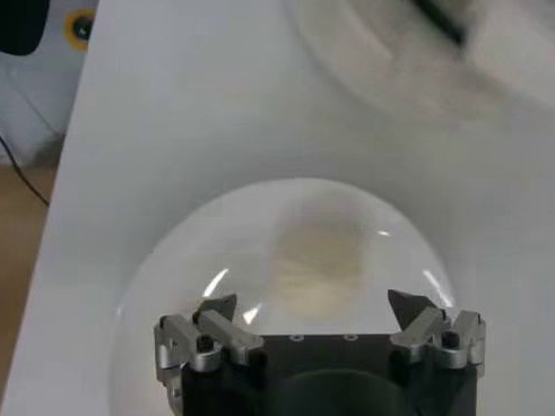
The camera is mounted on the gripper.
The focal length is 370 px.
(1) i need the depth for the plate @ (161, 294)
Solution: Approximately 0.300 metres.
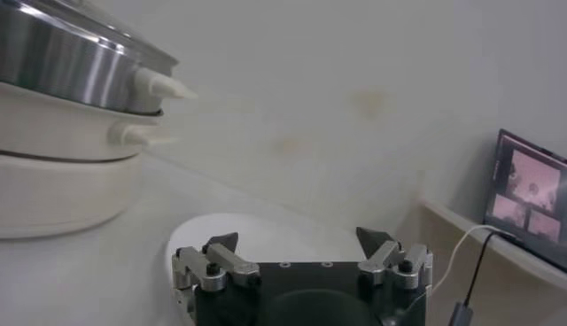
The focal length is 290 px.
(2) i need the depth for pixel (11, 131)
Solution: Approximately 0.237 metres.
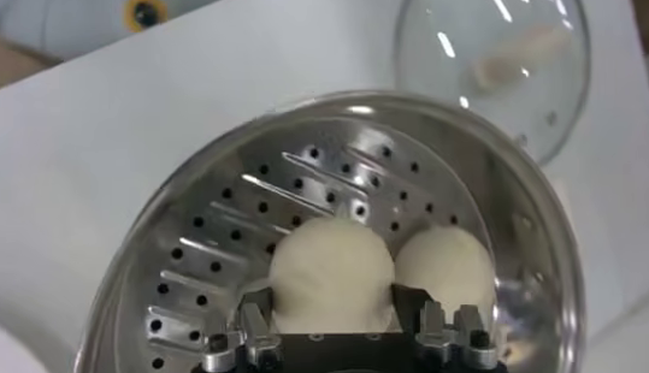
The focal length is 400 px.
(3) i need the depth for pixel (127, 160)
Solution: Approximately 0.361 metres.
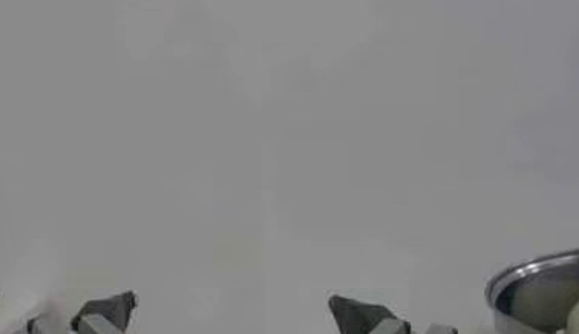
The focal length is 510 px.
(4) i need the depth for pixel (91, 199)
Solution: Approximately 0.690 metres.
